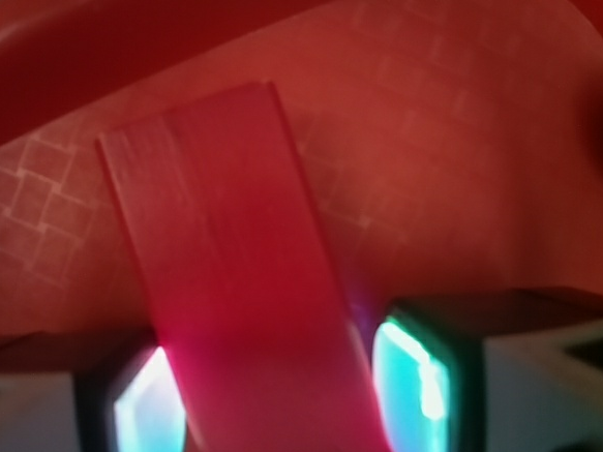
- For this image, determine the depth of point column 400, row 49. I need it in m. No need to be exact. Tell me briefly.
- That's 0.07m.
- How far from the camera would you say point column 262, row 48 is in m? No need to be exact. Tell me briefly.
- Point column 262, row 48 sits about 0.06m away.
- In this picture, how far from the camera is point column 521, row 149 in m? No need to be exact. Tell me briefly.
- Somewhere near 0.07m.
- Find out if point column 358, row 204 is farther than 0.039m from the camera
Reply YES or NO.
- YES.
